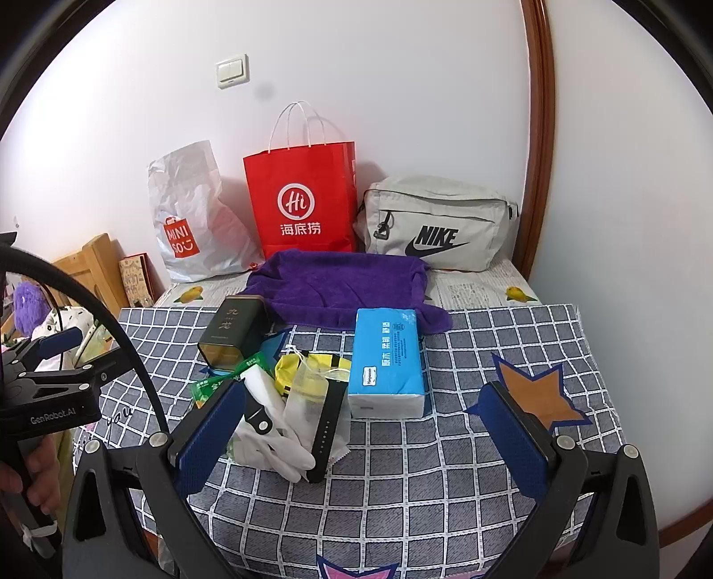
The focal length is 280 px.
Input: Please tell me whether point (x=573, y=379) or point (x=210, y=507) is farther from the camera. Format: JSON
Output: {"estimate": "point (x=573, y=379)"}
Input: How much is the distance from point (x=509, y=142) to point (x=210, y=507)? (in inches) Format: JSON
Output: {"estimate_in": 37.7}
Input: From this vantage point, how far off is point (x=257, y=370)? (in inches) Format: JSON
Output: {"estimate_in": 12.7}
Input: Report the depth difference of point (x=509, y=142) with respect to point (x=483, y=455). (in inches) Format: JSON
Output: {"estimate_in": 12.4}
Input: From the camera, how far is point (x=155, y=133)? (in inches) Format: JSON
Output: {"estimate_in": 21.0}
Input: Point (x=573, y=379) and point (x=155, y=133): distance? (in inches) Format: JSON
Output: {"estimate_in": 46.2}
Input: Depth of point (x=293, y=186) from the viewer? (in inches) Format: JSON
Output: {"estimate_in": 21.2}
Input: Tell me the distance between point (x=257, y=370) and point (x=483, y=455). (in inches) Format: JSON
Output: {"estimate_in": 11.6}
